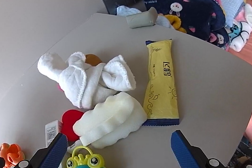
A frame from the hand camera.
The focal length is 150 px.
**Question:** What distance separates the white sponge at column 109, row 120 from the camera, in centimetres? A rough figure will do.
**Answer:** I'd estimate 15 centimetres.

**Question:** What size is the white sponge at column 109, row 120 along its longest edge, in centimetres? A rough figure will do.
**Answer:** around 8 centimetres

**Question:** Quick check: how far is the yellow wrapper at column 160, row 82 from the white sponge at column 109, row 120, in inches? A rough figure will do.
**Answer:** It comes to 3 inches.

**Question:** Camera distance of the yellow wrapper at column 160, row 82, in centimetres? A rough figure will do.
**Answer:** I'd say 19 centimetres.

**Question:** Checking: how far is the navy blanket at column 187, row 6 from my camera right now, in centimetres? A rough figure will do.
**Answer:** The camera is 34 centimetres from the navy blanket at column 187, row 6.

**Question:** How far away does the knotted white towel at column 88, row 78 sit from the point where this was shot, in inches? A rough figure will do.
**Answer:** Roughly 7 inches from the viewpoint.

